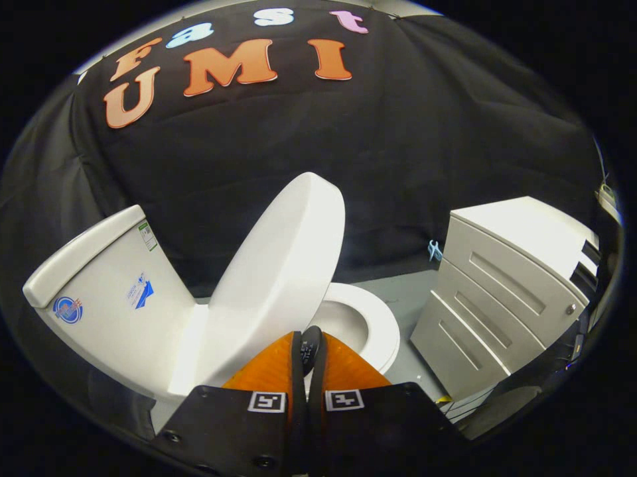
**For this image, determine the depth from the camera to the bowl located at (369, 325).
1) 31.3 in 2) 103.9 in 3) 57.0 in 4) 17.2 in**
4) 17.2 in

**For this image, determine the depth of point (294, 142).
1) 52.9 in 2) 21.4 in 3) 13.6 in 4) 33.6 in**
4) 33.6 in

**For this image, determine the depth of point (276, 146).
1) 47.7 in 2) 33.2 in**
2) 33.2 in

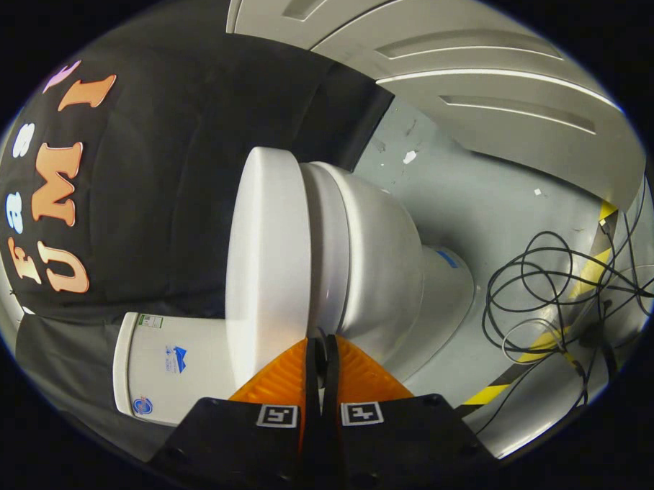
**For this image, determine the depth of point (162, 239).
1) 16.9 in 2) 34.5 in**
2) 34.5 in

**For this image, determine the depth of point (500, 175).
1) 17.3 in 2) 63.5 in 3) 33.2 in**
1) 17.3 in

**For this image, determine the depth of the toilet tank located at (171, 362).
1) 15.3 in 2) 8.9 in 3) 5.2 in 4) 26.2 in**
1) 15.3 in

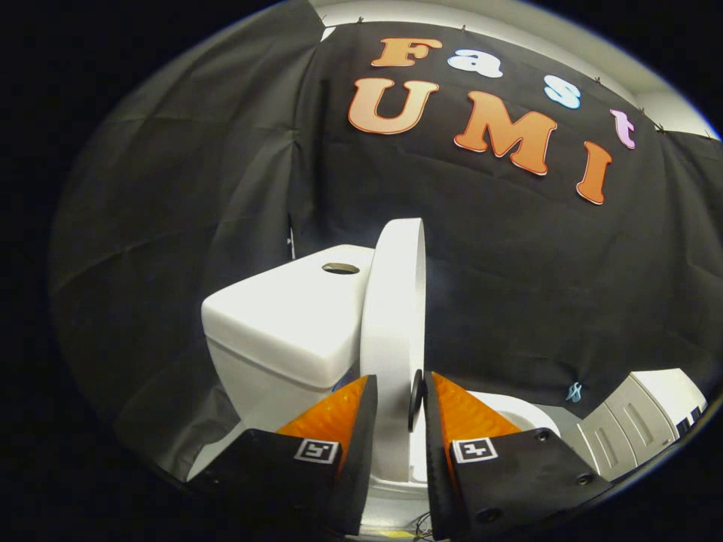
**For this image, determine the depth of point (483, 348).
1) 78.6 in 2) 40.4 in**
2) 40.4 in

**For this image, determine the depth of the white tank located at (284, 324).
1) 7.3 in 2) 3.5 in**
1) 7.3 in

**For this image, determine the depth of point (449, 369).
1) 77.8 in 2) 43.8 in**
2) 43.8 in

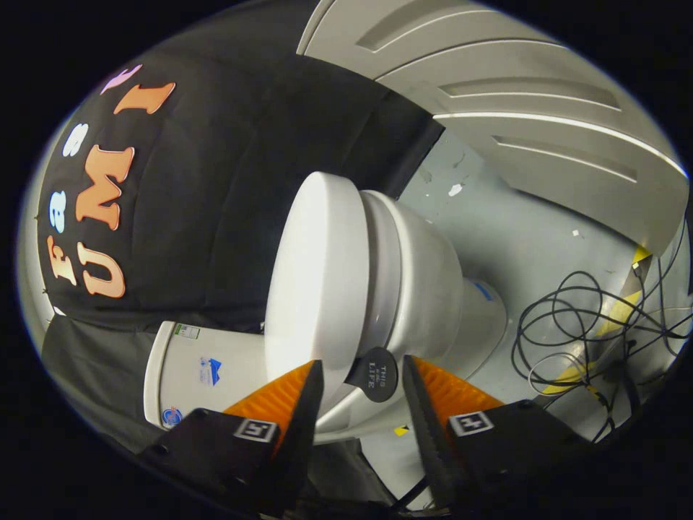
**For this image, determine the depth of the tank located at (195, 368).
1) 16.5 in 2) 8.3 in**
1) 16.5 in

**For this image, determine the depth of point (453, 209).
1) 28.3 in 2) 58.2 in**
1) 28.3 in

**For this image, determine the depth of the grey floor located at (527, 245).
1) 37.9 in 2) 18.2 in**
2) 18.2 in

